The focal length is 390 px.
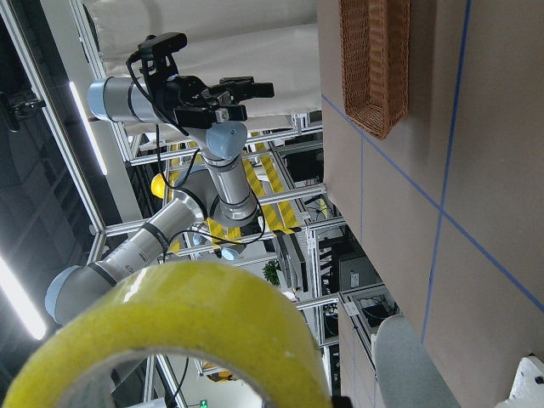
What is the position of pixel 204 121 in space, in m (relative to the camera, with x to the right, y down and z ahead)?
(-0.095, -0.113, 0.548)

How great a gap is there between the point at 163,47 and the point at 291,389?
567 mm

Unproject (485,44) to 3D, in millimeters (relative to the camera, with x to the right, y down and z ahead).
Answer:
(303, -225, 555)

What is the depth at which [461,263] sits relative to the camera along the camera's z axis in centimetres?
72.0

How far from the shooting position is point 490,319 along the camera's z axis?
26.10 inches

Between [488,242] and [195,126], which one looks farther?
[488,242]

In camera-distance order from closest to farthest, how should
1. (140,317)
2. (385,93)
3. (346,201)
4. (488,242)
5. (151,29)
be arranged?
(140,317)
(488,242)
(385,93)
(346,201)
(151,29)

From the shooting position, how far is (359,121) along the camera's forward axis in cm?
91.9

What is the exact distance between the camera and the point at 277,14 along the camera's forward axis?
177.5 centimetres

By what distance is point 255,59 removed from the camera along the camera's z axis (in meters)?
1.850

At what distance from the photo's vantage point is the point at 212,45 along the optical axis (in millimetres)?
1802

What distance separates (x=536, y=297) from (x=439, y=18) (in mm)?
462

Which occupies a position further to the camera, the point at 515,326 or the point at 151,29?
the point at 151,29

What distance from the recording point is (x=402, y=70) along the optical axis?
0.762m

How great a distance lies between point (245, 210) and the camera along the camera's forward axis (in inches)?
39.75

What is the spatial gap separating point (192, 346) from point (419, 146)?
77.2cm

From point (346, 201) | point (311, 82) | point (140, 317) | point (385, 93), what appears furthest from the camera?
point (311, 82)

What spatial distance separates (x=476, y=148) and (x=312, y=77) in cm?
140.2

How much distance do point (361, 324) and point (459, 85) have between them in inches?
52.88

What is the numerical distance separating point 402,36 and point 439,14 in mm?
94

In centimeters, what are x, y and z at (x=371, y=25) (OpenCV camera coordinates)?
(22.4, -40.1, 88.9)

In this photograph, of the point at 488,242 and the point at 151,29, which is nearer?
the point at 488,242

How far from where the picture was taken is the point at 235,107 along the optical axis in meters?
0.543
